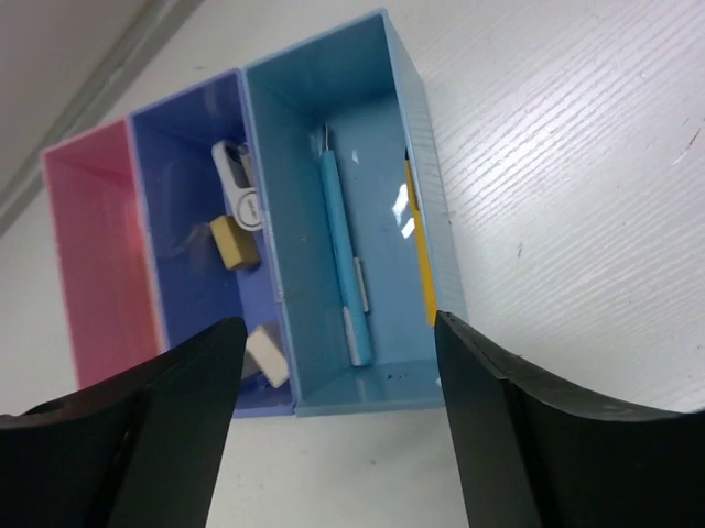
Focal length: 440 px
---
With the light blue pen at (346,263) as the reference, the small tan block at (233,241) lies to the left in the picture.
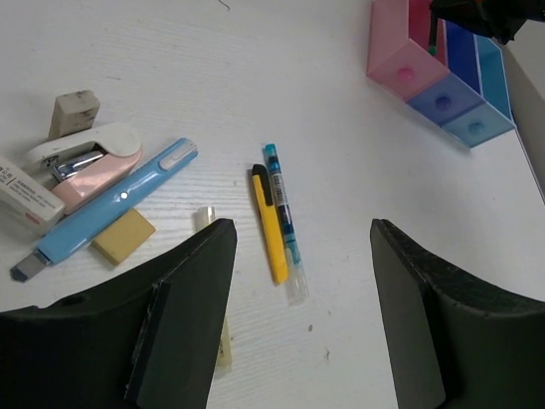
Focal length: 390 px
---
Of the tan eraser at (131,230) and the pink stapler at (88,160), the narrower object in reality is the tan eraser.
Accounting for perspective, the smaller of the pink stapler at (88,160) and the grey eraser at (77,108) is the grey eraser.
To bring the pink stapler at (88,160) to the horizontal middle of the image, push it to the right.
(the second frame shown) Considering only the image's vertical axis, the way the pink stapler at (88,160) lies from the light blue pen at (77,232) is up.
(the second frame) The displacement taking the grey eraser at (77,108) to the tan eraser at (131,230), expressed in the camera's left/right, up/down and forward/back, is 1.5 centimetres right, 7.4 centimetres down and 3.5 centimetres forward.
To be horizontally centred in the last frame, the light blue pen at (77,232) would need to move right.
